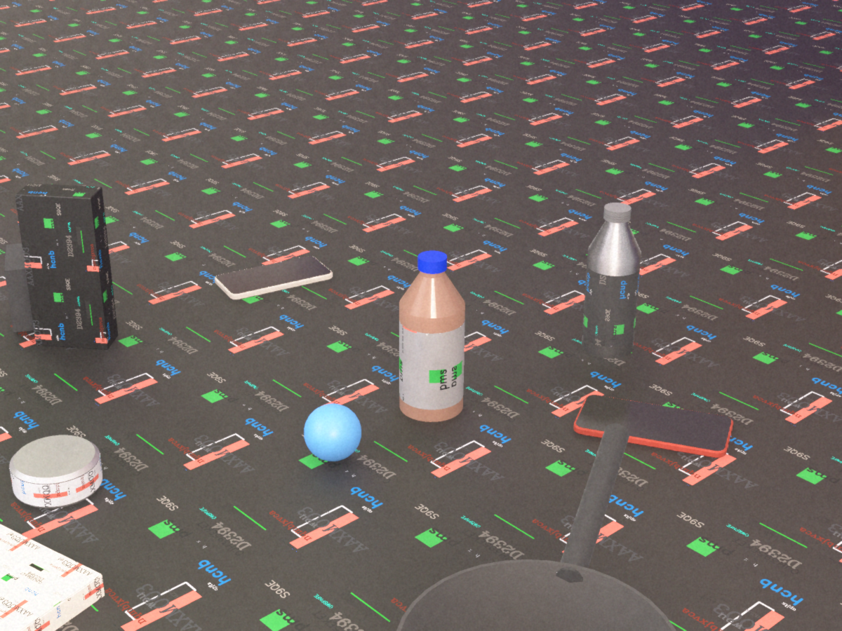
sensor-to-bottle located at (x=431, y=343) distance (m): 1.37
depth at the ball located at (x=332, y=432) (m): 1.30
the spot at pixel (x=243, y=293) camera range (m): 1.67
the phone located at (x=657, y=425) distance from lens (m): 1.39
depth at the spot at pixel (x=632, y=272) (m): 1.50
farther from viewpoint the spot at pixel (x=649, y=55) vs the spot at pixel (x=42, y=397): spot at pixel (x=649, y=55)
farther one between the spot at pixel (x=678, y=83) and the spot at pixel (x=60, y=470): spot at pixel (x=678, y=83)
